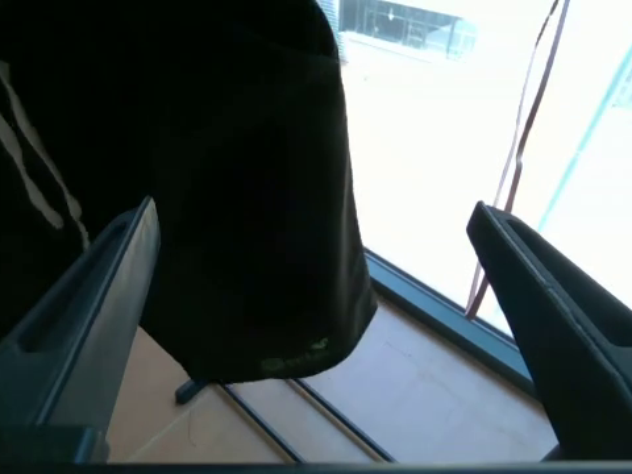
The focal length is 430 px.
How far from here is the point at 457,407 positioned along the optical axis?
1238 mm

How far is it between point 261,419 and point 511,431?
68.9 centimetres

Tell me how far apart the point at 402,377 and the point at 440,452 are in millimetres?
227

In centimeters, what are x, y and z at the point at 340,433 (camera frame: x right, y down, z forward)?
(6.7, 54.3, 117.8)

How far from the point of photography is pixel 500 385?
1.293 m

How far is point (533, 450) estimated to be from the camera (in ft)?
3.792

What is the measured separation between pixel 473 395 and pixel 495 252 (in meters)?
1.275

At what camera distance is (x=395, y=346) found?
1.380m

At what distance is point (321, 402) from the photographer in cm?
123.4

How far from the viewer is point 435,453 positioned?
3.762 feet

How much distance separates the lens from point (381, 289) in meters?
1.516

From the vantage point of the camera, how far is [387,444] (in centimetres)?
116.0

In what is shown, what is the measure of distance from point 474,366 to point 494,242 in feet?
4.347

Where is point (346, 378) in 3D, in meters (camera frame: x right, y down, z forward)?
(0.093, 0.429, 1.299)

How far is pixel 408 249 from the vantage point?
1.522m

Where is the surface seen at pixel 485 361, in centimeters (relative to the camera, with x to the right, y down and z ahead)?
(51.5, 38.0, 133.4)

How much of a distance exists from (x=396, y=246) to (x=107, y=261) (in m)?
1.484

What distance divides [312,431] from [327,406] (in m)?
0.082
